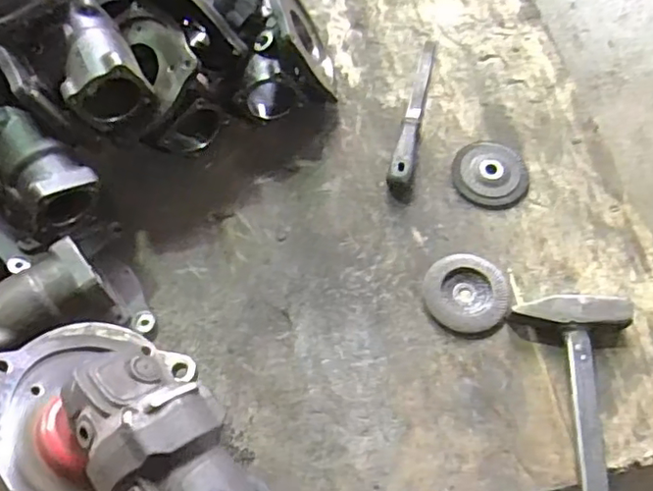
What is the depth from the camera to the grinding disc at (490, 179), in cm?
79.4
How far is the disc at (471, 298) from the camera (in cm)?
71.2
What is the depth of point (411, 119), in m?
0.820
